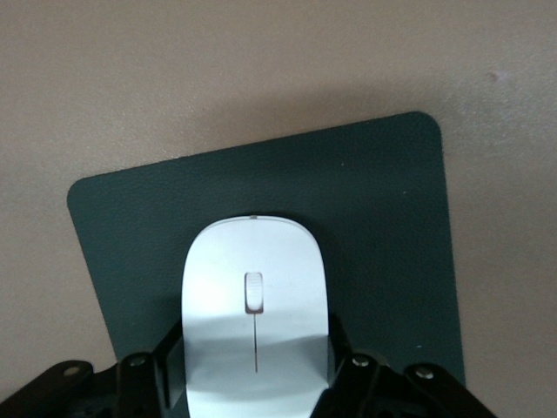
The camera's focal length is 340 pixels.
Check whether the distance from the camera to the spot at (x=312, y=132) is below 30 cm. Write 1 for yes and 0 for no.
1
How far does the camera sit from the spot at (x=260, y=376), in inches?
5 in
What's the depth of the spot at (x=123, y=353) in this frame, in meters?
0.16 m
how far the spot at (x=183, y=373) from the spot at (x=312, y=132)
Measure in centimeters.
11 cm
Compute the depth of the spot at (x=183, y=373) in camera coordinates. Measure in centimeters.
13 cm
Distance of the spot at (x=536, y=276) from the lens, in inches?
6 in
